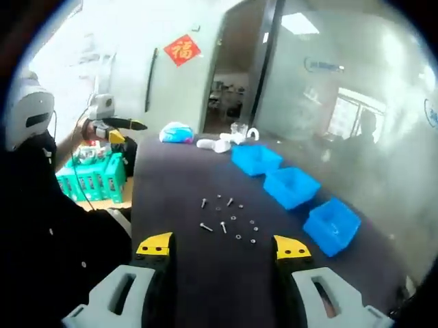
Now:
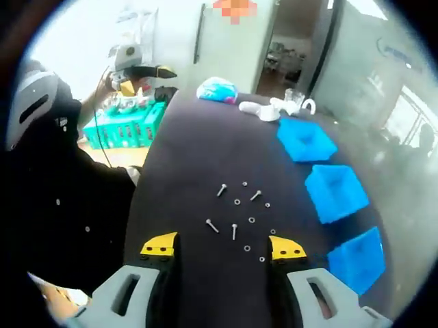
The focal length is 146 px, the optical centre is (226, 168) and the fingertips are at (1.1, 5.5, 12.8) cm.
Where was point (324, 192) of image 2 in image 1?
[281, 188]
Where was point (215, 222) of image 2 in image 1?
[207, 224]
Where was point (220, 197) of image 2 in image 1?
[204, 208]
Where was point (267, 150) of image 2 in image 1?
[228, 172]
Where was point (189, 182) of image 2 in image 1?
[176, 202]
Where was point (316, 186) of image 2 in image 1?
[273, 185]
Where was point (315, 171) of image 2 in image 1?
[269, 175]
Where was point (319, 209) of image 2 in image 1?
[281, 201]
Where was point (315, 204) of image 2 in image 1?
[276, 198]
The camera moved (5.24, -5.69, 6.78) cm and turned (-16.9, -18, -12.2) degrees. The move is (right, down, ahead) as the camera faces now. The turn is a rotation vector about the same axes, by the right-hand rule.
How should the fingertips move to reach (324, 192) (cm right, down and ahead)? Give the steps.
Match in image 1: (281, 188)
Lens distortion: too large to triangulate
Depth ≈ 23.0 cm
Right of the camera ≈ 18.5 cm
Down from the camera ≈ 4.5 cm
From the fingertips = (right, down, depth) - fingertips = (18.5, 4.5, 23.0) - (1.1, 5.5, 12.8) = (17.4, -1.0, 10.2) cm
Between the fingers? no
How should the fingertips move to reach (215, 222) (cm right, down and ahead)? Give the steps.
Match in image 1: (207, 224)
Lens distortion: small
Without the rotation = (207, 224) rotated by (16.9, 18, 12.2) degrees = (247, 178)
Disparity in y = 178 - 222 = -44 px
Pixels from centre = 178 - 168 = 10 px
Depth = (focal length · move down - pixels from centre · move ahead) / disparity = (146 · (-5.69) - 10 · 6.78) / (-44) = (-830.74 - 67.8) / (-44) = -898.54 / (-44) = 20.4 cm
Right of the camera ≈ -1.7 cm
Down from the camera ≈ 7.9 cm
From the fingertips = (right, down, depth) - fingertips = (-1.7, 7.9, 20.4) - (1.1, 5.5, 12.8) = (-2.8, 2.4, 7.6) cm
Between the fingers? no
